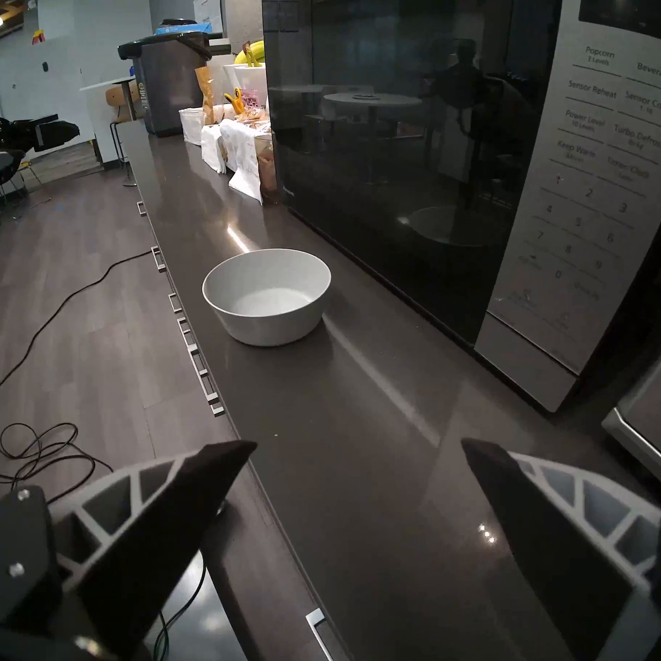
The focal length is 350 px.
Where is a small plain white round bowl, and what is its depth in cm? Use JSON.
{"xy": [267, 294], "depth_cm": 38.4}
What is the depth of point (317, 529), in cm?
20.7
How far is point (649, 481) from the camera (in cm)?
22.3
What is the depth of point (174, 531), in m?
0.074
